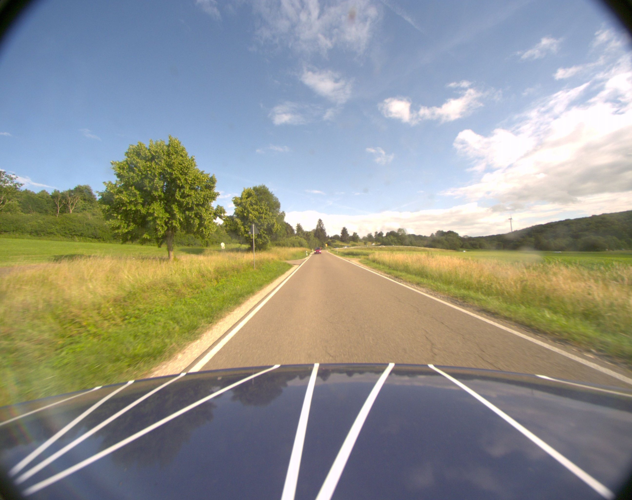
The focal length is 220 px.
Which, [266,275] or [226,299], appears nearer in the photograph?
[226,299]

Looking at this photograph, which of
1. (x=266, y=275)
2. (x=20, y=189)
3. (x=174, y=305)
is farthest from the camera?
(x=20, y=189)

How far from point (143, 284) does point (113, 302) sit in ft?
5.63

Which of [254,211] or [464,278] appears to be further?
[254,211]

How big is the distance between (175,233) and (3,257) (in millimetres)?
14318

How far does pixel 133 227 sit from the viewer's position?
56.8 feet

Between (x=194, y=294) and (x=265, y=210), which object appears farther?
(x=265, y=210)

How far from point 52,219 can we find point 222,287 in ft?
178

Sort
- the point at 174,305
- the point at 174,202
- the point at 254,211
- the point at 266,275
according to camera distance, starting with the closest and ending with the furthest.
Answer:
the point at 174,305 → the point at 266,275 → the point at 174,202 → the point at 254,211

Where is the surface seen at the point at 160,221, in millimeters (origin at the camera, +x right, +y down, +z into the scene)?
(-10678, -2127, 15117)

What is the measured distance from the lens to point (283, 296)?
7.91 m

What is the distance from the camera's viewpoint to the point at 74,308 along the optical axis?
175 inches

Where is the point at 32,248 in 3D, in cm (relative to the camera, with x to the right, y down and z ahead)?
(-3253, -46, 2534)

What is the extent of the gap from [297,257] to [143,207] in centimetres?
2150

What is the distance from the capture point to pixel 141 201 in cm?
1541

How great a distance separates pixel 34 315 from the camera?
15.7ft

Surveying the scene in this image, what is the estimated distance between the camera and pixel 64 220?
42747 millimetres

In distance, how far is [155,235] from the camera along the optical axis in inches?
629

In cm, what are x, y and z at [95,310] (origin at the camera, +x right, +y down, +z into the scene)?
(-481, 126, 483)

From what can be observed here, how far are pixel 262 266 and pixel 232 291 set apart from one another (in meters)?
7.60

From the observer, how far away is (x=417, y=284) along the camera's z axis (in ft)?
30.3

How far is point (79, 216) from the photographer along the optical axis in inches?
1759

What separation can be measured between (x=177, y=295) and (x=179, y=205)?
539 inches
